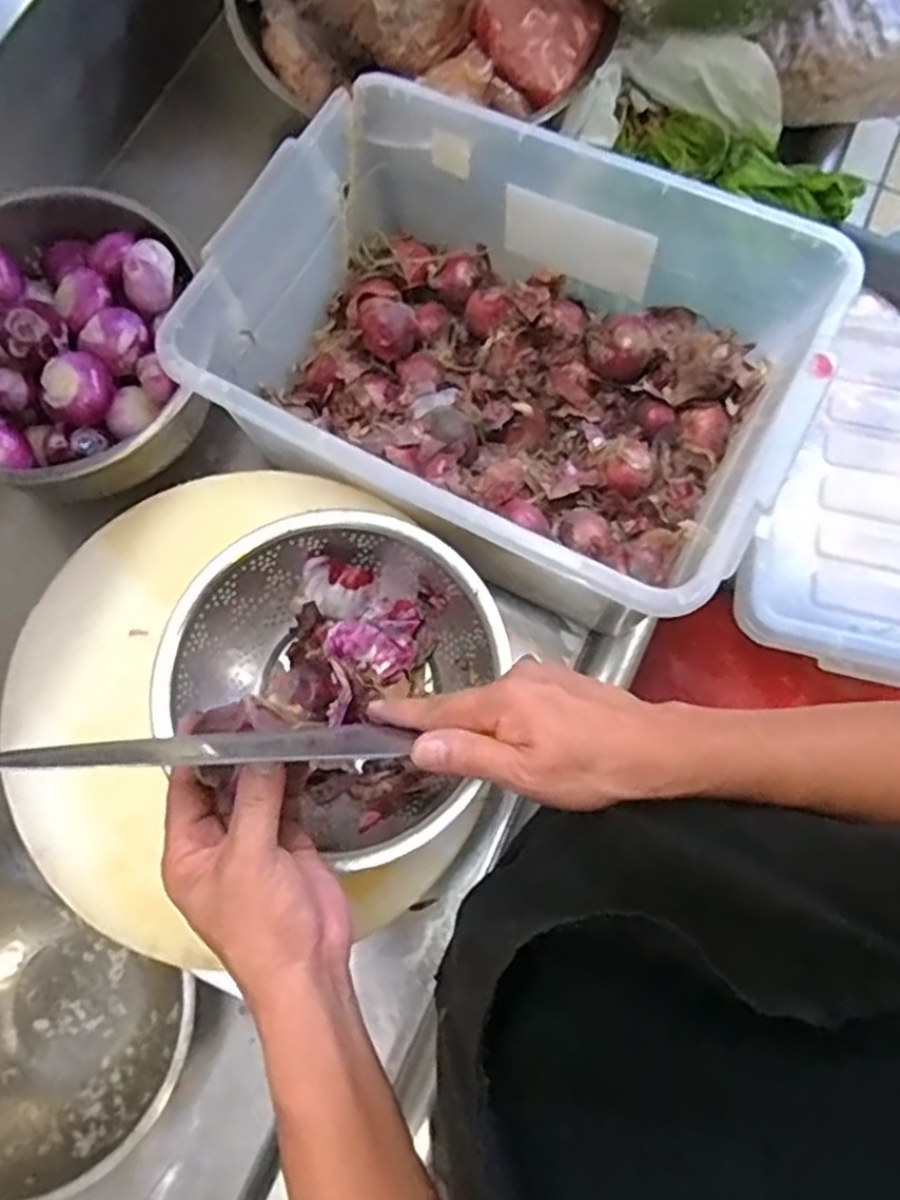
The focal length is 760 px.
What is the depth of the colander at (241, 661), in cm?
52.9
